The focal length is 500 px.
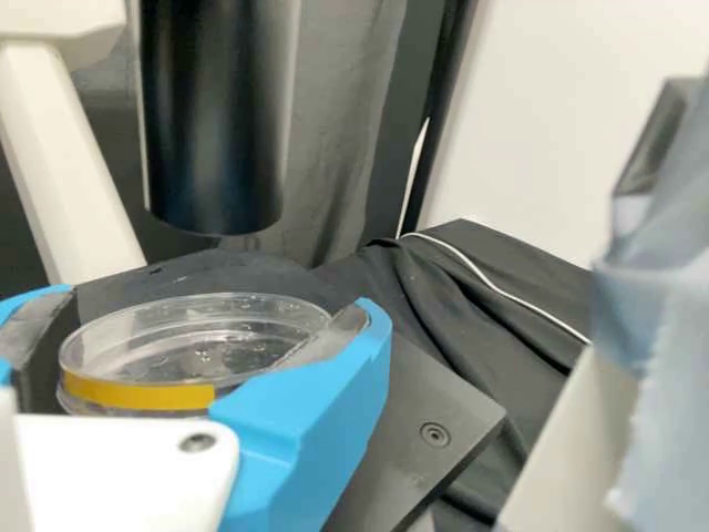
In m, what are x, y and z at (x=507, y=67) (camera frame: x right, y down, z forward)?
(0.296, -0.382, 0.969)

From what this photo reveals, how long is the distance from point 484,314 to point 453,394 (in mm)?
520

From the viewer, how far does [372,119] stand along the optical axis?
3.541 ft

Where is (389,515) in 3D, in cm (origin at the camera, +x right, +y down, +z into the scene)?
(1.2, 8.6, 17.2)

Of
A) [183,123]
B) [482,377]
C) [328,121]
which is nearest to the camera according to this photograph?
[183,123]

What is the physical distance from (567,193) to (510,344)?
0.41 m

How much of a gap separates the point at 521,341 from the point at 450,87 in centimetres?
62.6

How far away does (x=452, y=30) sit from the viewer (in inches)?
40.42

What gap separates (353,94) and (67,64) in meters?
0.79

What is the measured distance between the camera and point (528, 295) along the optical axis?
79.2cm

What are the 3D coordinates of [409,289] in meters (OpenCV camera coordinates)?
(0.081, 0.037, 0.739)

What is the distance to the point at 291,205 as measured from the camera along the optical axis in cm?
107.2

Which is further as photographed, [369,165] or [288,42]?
[369,165]

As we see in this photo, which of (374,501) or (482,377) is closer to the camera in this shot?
(374,501)

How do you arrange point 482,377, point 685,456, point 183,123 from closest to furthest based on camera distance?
point 685,456, point 183,123, point 482,377

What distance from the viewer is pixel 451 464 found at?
194 mm

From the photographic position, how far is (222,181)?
0.14m

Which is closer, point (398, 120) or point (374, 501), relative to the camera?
point (374, 501)

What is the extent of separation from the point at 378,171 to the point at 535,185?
0.36 m

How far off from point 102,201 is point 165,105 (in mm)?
154

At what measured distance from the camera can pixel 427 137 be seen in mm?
1135

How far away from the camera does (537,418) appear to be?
1.783 feet

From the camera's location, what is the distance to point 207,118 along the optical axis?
133 mm
